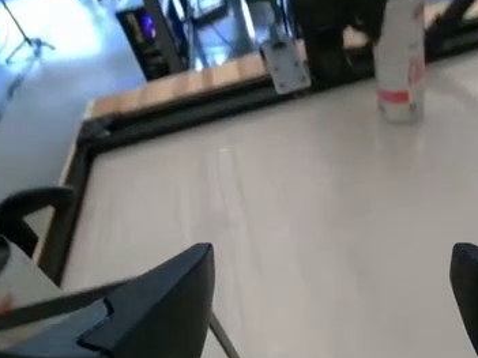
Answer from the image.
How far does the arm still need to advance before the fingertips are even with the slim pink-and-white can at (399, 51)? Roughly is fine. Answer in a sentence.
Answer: To be level with the slim pink-and-white can at (399, 51), the gripper must still advance 16in.
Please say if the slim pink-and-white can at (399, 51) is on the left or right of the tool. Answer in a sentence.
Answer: For alignment with the slim pink-and-white can at (399, 51), the direction of travel is right.
